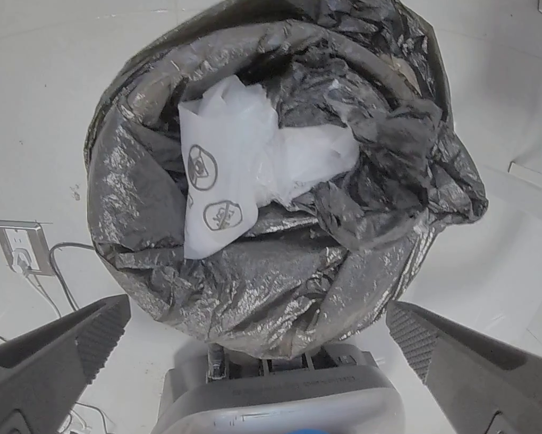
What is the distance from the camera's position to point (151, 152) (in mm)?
142

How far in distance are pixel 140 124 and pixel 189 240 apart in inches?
2.87

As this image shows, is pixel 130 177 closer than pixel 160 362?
Yes

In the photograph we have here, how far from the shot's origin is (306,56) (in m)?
0.129

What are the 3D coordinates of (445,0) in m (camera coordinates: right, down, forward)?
(0.301, -0.341, 0.322)

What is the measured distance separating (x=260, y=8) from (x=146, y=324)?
0.585 m

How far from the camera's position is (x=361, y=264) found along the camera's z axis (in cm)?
17.1

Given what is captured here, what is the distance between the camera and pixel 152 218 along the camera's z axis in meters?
0.151

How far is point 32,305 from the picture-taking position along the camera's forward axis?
472 millimetres

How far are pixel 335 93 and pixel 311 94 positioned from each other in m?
0.013

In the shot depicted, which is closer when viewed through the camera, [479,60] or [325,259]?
[325,259]

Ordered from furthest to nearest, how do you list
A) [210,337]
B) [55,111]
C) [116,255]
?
[55,111], [210,337], [116,255]

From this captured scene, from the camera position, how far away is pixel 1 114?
295 mm

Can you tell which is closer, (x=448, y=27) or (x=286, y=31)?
(x=286, y=31)

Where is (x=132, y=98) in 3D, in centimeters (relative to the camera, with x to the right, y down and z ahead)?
(-7.2, -6.0, 12.3)

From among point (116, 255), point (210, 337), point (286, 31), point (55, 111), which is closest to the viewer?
point (286, 31)

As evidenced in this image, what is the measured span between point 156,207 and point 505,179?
2.324 ft

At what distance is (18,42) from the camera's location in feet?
0.828

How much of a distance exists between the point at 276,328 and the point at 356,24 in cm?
21.6

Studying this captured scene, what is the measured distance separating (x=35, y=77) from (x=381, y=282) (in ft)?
1.621

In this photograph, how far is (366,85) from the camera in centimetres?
13.3

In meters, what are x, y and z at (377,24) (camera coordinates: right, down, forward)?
(0.077, -0.130, 0.155)

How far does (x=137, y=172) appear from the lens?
13.9cm
